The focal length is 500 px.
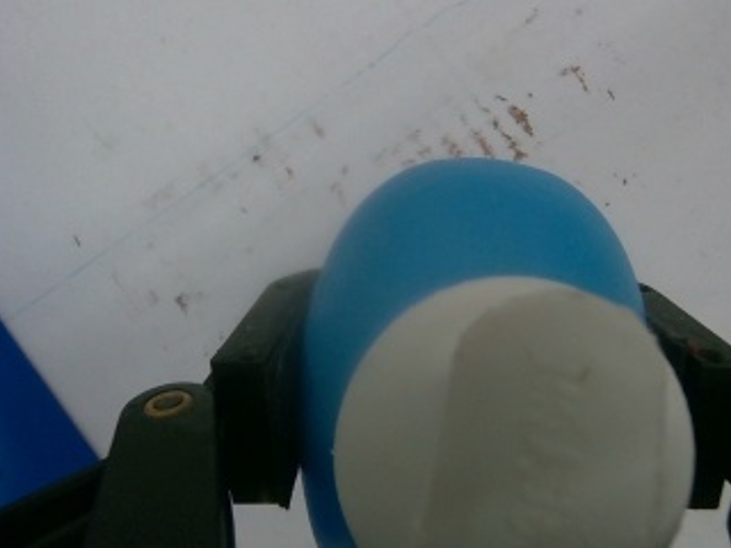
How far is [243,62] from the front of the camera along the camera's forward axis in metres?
0.238

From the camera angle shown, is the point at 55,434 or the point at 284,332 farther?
the point at 55,434

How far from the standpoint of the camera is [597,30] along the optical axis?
223 mm

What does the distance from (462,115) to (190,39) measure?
13.3 centimetres

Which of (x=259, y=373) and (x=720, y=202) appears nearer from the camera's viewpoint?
(x=259, y=373)

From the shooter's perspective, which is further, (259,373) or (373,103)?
(373,103)

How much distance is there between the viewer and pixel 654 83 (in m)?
0.220

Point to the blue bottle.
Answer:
[460,245]

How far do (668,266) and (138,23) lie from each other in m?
0.274

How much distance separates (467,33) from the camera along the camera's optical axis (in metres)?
0.228

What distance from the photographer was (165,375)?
241mm

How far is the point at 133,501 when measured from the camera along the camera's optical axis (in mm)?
56

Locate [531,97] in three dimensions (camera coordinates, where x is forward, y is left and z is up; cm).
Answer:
(22.5, -7.7, 8.3)

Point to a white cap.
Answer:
(517,416)

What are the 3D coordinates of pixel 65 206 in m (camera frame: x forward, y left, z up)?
(0.246, 0.142, 0.032)

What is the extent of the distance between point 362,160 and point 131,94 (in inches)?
4.48

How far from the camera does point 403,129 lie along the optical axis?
9.09 inches

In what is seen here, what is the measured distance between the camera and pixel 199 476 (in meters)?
0.059

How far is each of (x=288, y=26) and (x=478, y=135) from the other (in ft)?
0.338
